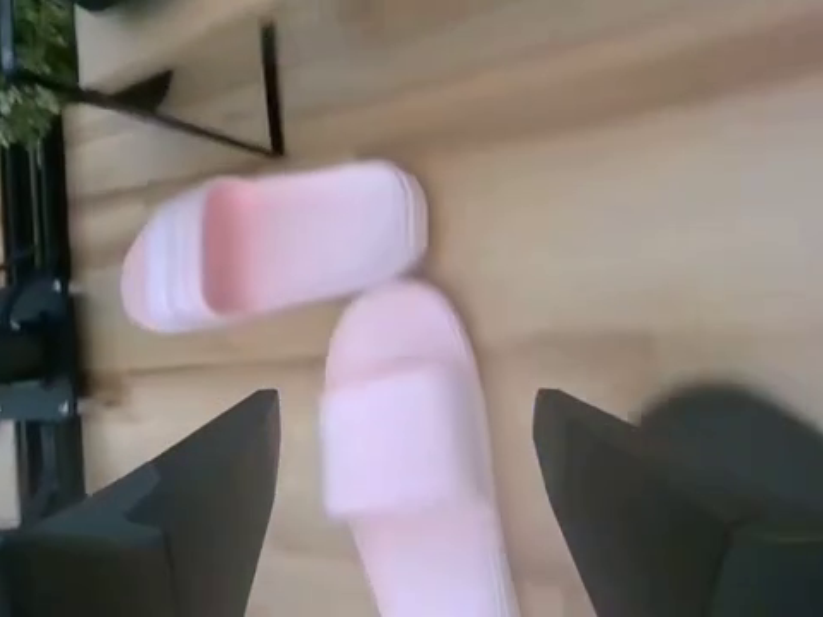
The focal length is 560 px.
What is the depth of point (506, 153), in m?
0.326
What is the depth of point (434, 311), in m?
0.324
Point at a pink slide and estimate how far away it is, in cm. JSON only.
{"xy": [407, 468], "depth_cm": 29.1}
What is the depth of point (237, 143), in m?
0.377
